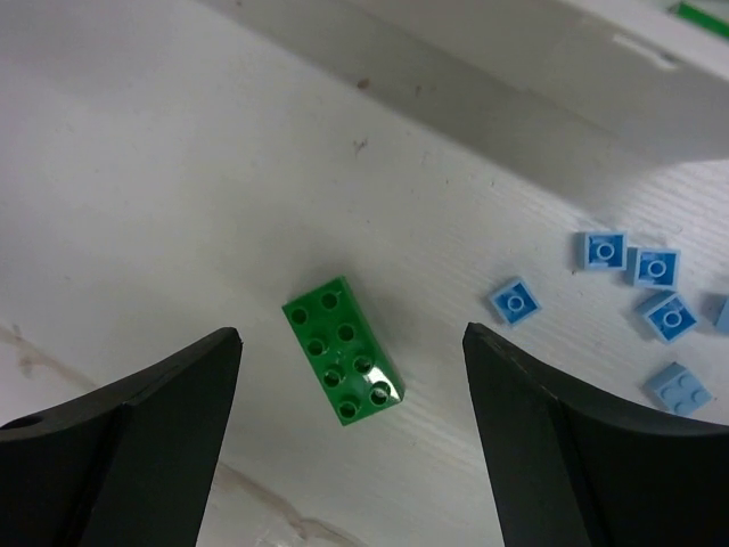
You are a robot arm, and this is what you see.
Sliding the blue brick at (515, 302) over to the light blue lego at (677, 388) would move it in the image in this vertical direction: down.
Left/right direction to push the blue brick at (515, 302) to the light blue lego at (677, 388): right.
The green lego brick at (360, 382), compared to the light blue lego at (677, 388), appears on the left side in the image.
